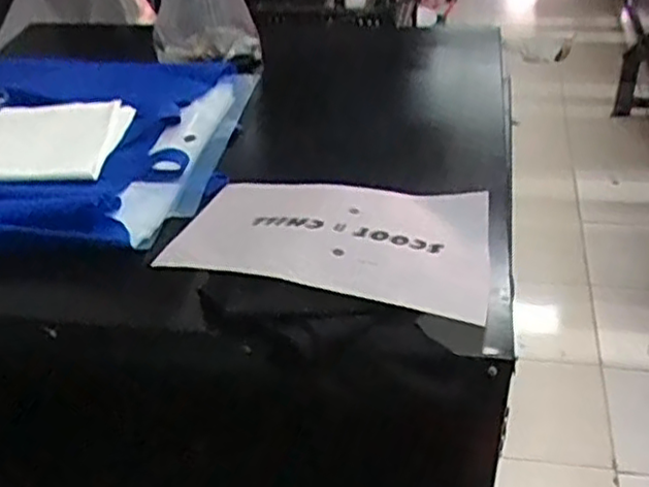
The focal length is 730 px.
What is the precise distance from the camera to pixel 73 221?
76.8 centimetres

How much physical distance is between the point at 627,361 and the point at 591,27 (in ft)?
4.335

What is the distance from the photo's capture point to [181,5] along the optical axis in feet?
3.543

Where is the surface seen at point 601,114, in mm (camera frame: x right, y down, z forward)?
(860, -402, 2271)

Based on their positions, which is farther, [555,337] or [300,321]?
[555,337]

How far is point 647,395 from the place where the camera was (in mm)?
1568

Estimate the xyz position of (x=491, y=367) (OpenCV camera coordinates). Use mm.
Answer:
(143, 106, 625)

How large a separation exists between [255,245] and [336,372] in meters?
0.158

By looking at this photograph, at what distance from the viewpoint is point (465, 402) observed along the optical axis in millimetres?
632

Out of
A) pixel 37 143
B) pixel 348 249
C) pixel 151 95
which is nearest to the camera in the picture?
pixel 348 249

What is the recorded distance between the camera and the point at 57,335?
71.6 centimetres

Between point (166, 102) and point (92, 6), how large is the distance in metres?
0.605

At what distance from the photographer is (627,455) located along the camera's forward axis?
1.478 meters

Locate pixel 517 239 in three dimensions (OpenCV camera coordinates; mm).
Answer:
(513, -9, 1946)

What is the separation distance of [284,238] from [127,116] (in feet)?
1.134

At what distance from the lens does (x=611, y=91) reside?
2.713 m

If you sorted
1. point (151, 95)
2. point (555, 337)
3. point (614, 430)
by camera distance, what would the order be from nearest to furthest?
point (151, 95)
point (614, 430)
point (555, 337)

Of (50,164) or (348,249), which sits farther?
(50,164)

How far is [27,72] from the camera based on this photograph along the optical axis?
1.007 metres

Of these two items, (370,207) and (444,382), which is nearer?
(444,382)

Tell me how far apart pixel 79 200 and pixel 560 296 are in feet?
4.329

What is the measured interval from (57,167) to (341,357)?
41.9 centimetres

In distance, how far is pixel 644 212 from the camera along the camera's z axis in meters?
1.996
